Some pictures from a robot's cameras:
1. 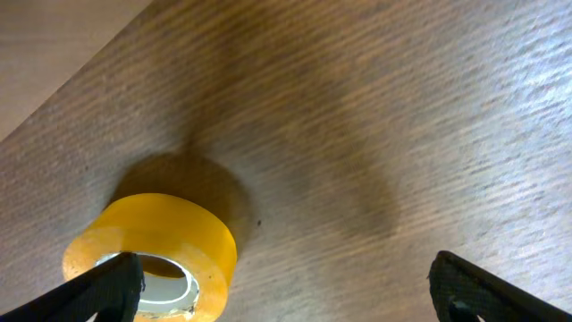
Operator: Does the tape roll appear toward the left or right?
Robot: left
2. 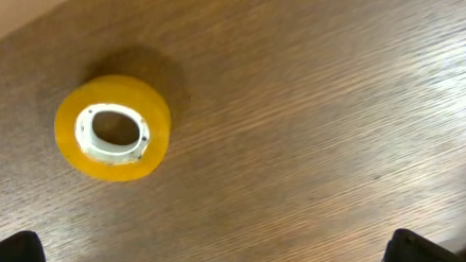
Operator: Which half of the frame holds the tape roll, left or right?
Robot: left
